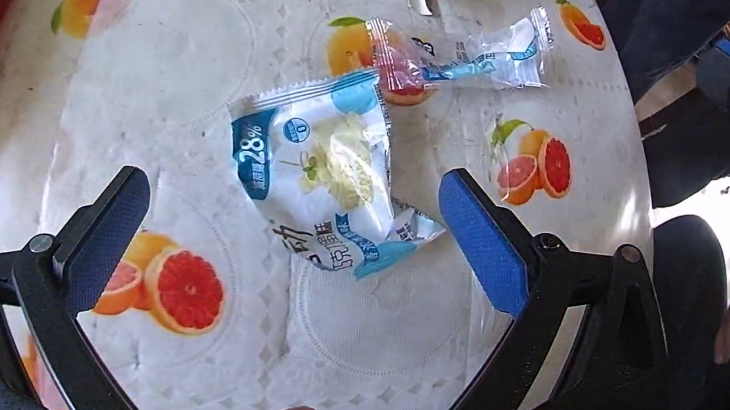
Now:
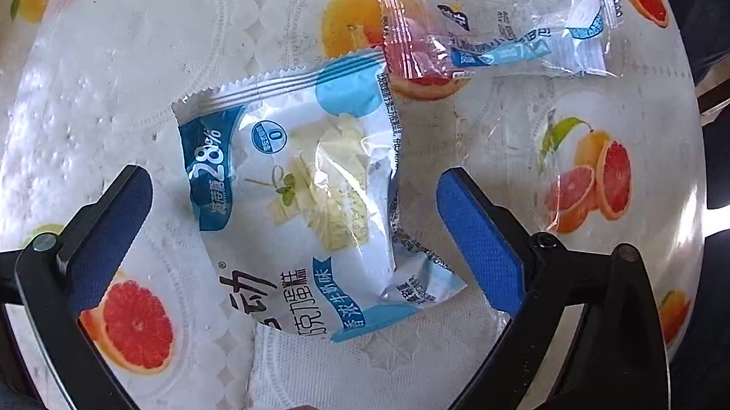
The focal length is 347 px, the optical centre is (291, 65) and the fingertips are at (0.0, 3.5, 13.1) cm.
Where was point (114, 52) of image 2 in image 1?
[163, 65]
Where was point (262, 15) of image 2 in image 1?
[283, 42]
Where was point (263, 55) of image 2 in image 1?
[286, 72]
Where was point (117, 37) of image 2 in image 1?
[165, 54]
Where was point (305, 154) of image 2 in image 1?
[323, 142]
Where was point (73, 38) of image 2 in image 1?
[121, 53]
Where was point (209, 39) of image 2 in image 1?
[244, 59]
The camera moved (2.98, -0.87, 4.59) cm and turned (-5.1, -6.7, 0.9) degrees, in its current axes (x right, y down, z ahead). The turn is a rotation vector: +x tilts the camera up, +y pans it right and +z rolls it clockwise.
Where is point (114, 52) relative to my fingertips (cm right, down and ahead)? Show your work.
Same point in image 1: (163, 65)
Lens distortion: too large to triangulate
Depth ≈ 13.9 cm
Right of the camera ≈ -7.8 cm
Down from the camera ≈ -0.6 cm
From the fingertips = (right, down, depth) - fingertips = (-7.8, -0.6, 13.9) - (0.0, 3.5, 13.1) = (-7.8, -4.1, 0.8) cm
Is that point where the fingertips would close? no
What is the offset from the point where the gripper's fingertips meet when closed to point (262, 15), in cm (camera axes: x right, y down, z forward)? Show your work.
Same point in image 1: (283, 42)
Lens distortion: small
With the camera's turn undone = (283, 42) rotated by (5.1, 6.7, -0.9) degrees = (323, 10)
Disparity in x = 323 - 262 = 61 px
Pixels from centre = 323 - 291 = 32 px
Depth = (focal length * move right - pixels from centre * move ahead) / disparity = (347 * 2.98 - 32 * 4.59) / 61 = (1034.06 - 146.88) / 61 = 887.18 / 61 = 14.5 cm
Right of the camera = (x - centre x) * depth / focal length = (262 - 291) * 14.5 / 347 = -1.2 cm
Down from the camera = (y - centre y) * depth / focal length = (15 - 65) * 14.5 / 347 = -2.1 cm
From the fingertips = (right, down, depth) - fingertips = (-1.2, -2.1, 14.5) - (0.0, 3.5, 13.1) = (-1.2, -5.6, 1.4) cm
Is that point where the fingertips would close? no
